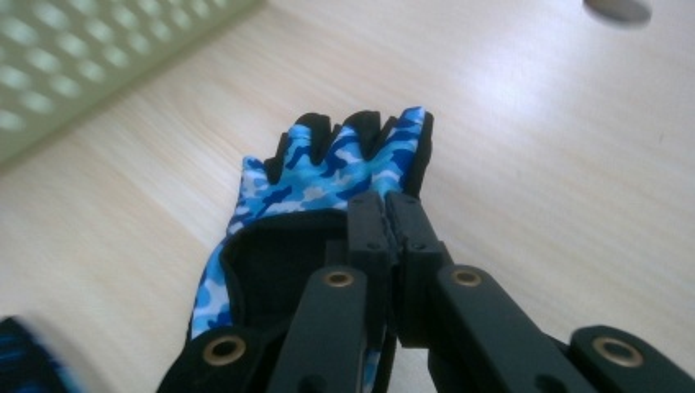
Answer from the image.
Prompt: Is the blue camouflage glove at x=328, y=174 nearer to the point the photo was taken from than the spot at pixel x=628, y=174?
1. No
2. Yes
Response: 2

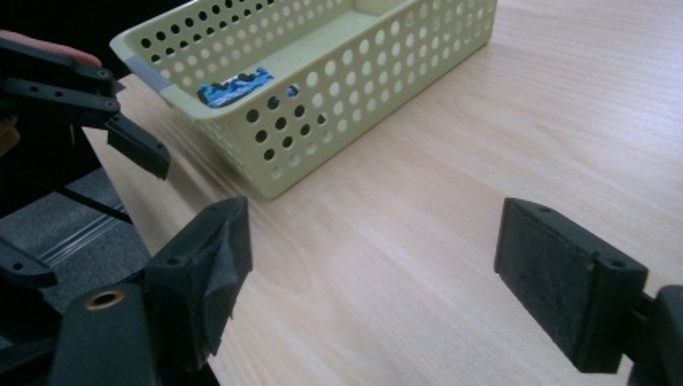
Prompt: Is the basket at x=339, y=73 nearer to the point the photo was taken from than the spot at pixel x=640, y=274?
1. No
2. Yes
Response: 1

